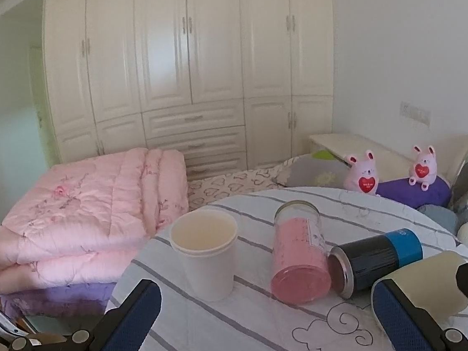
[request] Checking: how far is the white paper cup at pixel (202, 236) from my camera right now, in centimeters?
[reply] About 25.8 cm.
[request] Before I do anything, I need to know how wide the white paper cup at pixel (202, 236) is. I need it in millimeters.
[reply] About 58 mm.
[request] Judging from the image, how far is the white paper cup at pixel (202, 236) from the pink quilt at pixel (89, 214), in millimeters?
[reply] About 759 mm.
